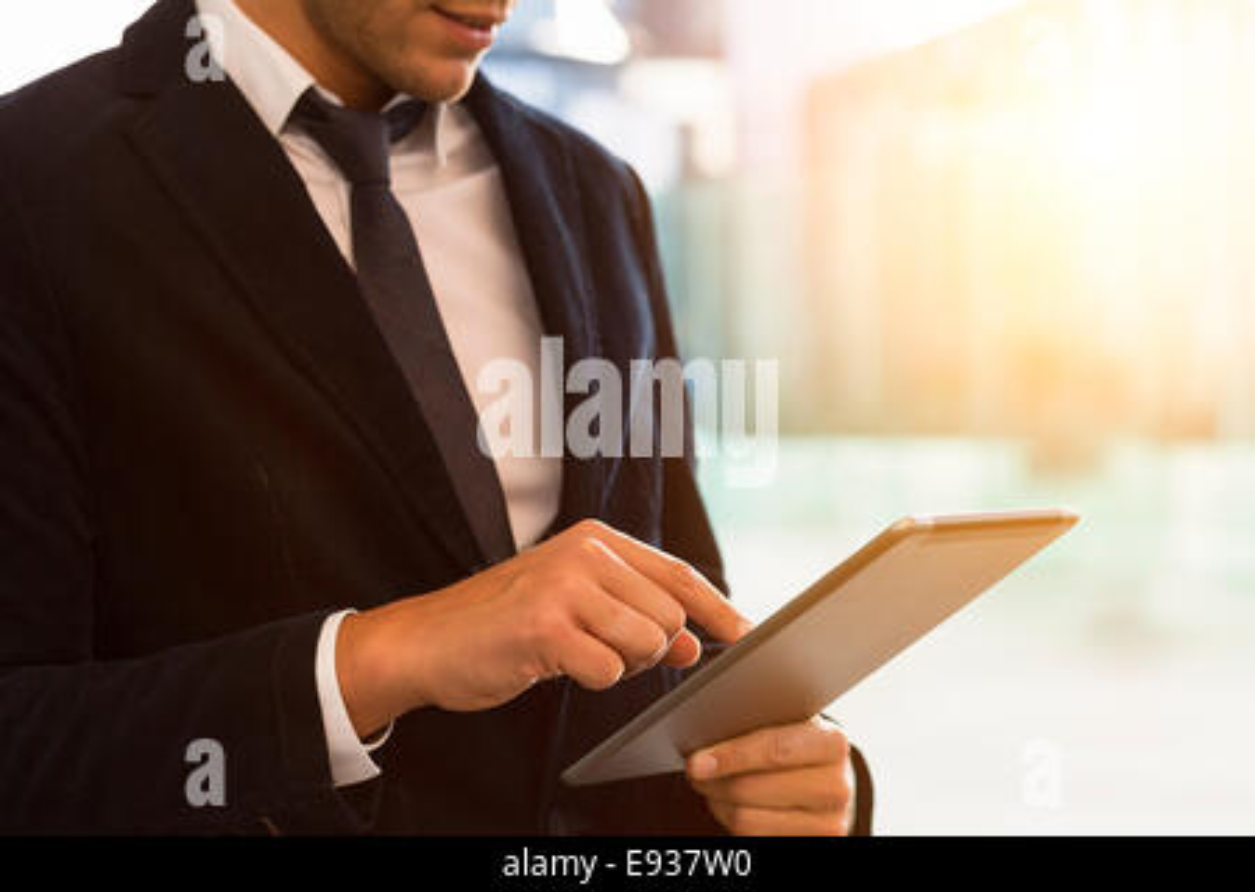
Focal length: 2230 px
Question: Quick check: how far is the shirt cuff at 338,714 from the digital tablet at 826,639, in centimetres? Leave out the unit.
Answer: 21.2

Question: please estimate depth for the digital tablet
Give it in centimetres. Leave out the unit.
Answer: 91.2

Question: how far away is the shirt cuff at 338,714 from the camera in this shot
Give it in centimetres. Leave out the unit.
Answer: 95.2

Question: From where this photo was taken, how far away is the dark necktie, in centimetres? Leave out the unit.
Answer: 111.2

